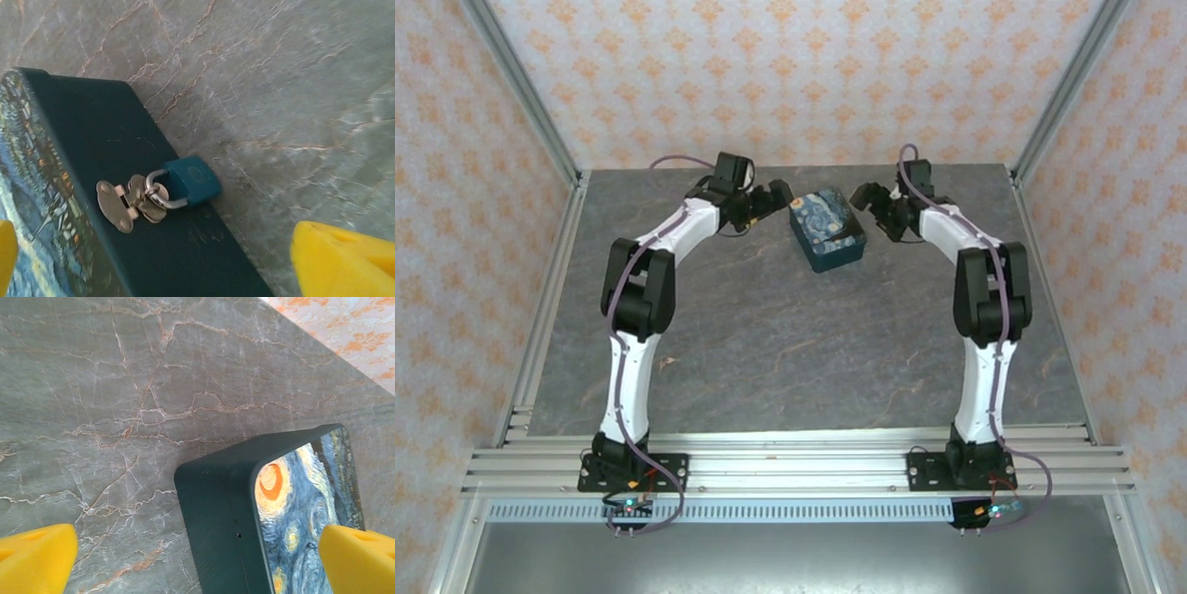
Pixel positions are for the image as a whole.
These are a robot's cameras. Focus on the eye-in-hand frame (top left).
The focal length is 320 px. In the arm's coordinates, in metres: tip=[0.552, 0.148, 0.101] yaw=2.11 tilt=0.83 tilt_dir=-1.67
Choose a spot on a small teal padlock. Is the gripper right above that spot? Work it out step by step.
Small teal padlock: pixel (192, 179)
Spot straight below the gripper: (259, 189)
Offset right in the picture ≈ -0.026 m
Offset up in the picture ≈ 0.005 m
Picture right, in the arm's axes = (cos(yaw), sin(yaw)) = (cos(2.11), sin(2.11)) = (-0.513, 0.858)
Picture up, in the arm's axes = (-sin(yaw), cos(yaw)) = (-0.858, -0.513)
Move = offset right * picture right + offset up * picture up = -0.026 * (-0.513, 0.858) + 0.005 * (-0.858, -0.513) = (0.009, -0.025) m
Goal = tip + move = (0.552, 0.148) + (0.009, -0.025) = (0.561, 0.123) m
Length of the move = sqrt(0.009^2 + (-0.025)^2) = 0.027 m
Lined up (within 0.02 m)? 0.027 >= 0.02, so no
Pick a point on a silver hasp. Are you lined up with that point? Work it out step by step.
Silver hasp: pixel (125, 205)
Spot straight below the gripper: (259, 189)
Offset right in the picture ≈ -0.033 m
Offset up in the picture ≈ -0.001 m
Picture right, in the arm's axes = (cos(yaw), sin(yaw)) = (cos(2.11), sin(2.11)) = (-0.513, 0.858)
Picture up, in the arm's axes = (-sin(yaw), cos(yaw)) = (-0.858, -0.513)
Move = offset right * picture right + offset up * picture up = -0.033 * (-0.513, 0.858) + (-0.001) * (-0.858, -0.513) = (0.018, -0.028) m
Goal = tip + move = (0.552, 0.148) + (0.018, -0.028) = (0.570, 0.120) m
Length of the move = sqrt(0.018^2 + (-0.028)^2) = 0.033 m
Lined up (within 0.02 m)? 0.033 >= 0.02, so no
